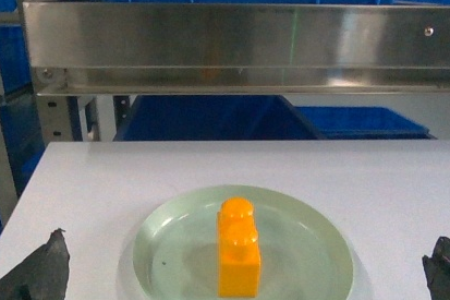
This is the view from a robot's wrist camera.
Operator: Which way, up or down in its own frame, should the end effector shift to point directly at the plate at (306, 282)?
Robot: To aim directly at the plate at (306, 282), the end effector must shift, in its own frame, down.
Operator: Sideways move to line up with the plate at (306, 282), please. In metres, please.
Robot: It's 0.08 m to the right.
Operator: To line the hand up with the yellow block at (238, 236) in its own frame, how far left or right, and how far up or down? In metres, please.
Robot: Go 0.02 m to the right and 0.14 m down.
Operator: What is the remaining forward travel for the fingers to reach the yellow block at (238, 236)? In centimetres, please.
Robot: 18 cm in the pointing direction.
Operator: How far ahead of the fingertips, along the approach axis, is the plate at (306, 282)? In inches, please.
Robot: Around 7 in forward.
